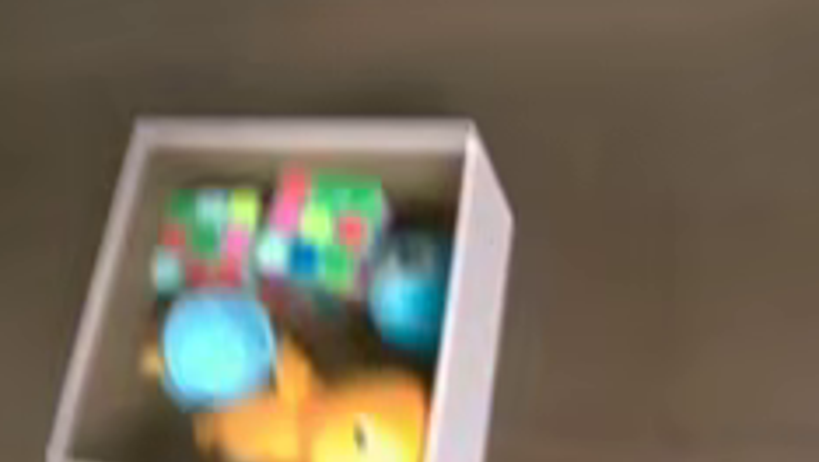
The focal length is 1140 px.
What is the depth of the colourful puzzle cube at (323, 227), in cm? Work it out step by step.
Physical size ≈ 6.1 cm
Endpoints: (304, 284), (340, 178)
Size in the image = √((340 − 304)² + (284 − 178)²) = 112 px
Depth = focal length × physical size / size in the image = 1140 × 6.1 / 112 = 62.1 cm
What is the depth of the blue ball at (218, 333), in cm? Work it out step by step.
Physical size ≈ 5.5 cm
Endpoints: (218, 292), (218, 404)
Size in the image = 404 − 292 = 112 px
Depth = focal length × physical size / size in the image = 1140 × 5.5 / 112 = 56.0 cm
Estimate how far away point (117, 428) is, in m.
0.587
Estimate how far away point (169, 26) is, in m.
0.784
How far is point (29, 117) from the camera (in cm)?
79.1
